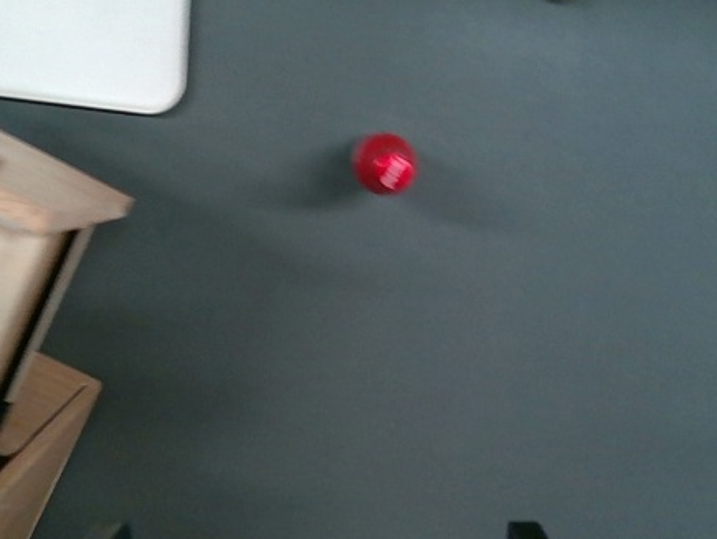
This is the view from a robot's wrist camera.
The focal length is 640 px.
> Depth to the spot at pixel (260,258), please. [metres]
0.655
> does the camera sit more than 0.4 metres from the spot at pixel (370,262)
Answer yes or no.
yes
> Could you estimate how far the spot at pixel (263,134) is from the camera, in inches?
24.8
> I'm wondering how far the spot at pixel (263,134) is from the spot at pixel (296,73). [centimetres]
6.6
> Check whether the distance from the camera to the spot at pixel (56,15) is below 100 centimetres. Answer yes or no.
yes
